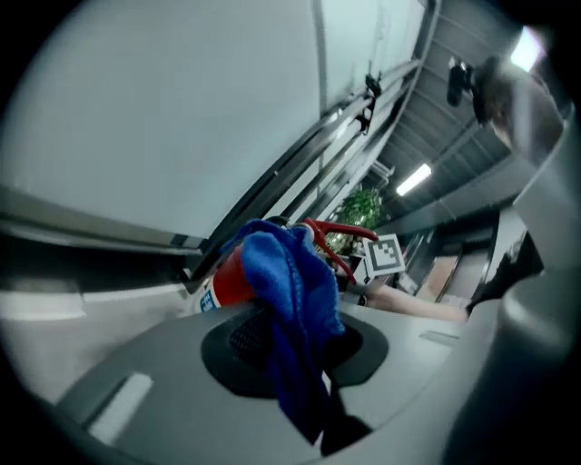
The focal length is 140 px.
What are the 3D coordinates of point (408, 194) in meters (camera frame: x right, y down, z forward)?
(3.406, -1.026, 3.114)

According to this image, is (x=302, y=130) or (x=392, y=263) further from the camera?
(x=302, y=130)

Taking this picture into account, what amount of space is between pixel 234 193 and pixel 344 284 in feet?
1.24

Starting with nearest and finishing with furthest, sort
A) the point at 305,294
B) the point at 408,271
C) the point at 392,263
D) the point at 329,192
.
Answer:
the point at 305,294, the point at 392,263, the point at 329,192, the point at 408,271

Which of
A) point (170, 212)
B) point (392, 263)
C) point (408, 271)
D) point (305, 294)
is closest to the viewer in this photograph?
point (305, 294)

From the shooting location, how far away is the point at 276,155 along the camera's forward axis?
417 millimetres

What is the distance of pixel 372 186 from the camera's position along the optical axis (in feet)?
12.23

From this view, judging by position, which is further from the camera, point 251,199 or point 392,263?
point 251,199

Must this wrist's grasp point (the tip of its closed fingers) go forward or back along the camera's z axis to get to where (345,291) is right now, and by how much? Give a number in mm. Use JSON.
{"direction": "forward", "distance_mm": 107}

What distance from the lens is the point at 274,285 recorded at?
3.57 inches

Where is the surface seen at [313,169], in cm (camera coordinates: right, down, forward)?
(13.3, -33.9, 71.2)

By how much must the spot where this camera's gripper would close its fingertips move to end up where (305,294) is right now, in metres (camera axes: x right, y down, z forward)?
(0.004, -0.007, -0.016)

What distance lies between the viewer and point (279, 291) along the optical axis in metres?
0.09

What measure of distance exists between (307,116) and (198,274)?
2.120 ft

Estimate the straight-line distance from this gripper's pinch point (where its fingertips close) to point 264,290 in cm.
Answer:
3.3

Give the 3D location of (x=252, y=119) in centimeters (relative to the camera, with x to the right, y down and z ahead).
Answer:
(-8.5, -25.8, 26.0)

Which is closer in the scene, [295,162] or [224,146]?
[224,146]

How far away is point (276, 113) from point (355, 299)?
457 millimetres

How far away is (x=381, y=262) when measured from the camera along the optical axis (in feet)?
0.64

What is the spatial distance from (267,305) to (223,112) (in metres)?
0.33

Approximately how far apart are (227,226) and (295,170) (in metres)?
0.28

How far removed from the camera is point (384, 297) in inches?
7.98

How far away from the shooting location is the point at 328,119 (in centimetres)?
43.8

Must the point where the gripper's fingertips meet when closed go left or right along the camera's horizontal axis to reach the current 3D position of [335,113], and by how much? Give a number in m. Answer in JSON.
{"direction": "right", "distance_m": 0.177}

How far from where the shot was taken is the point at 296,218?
1144mm

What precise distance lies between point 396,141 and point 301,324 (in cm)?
382.7

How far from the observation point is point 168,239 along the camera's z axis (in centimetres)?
29.2
